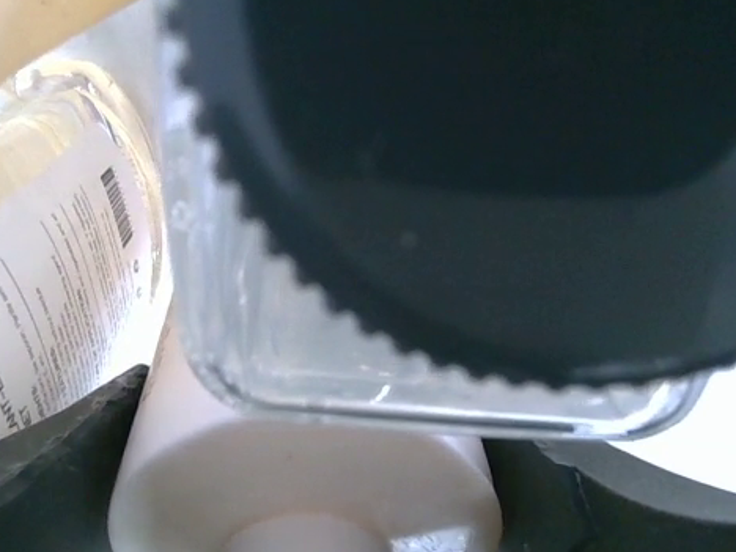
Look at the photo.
Relative to the camera, the cream bottle seen at (307, 507) sits at a depth of 9.1 cm.
